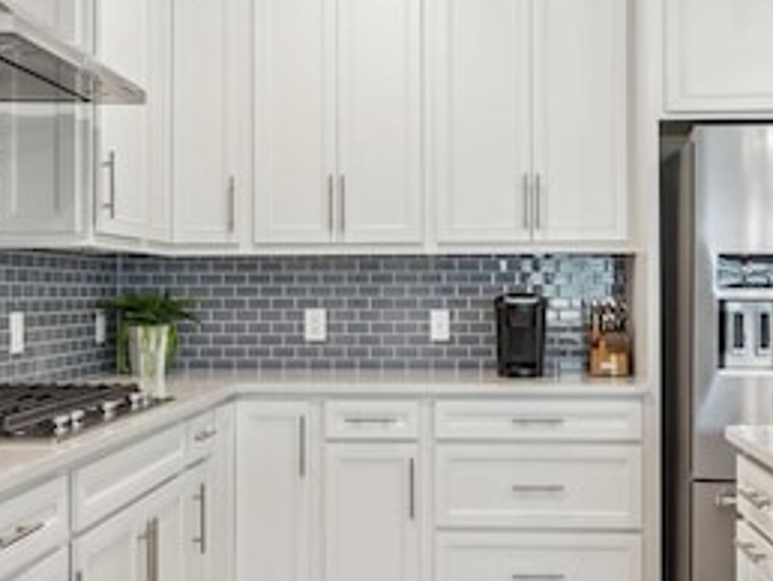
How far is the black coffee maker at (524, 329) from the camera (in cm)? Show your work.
Edge pixels: (521, 291), (521, 377)
Actual span ≈ 32.3 cm
Span in the image = 377 - 291 = 86 px
Focal length ≈ 1060 px
Depth = focal length · actual span / span in the image = 1060 · 32.3 / 86 = 398.1 cm
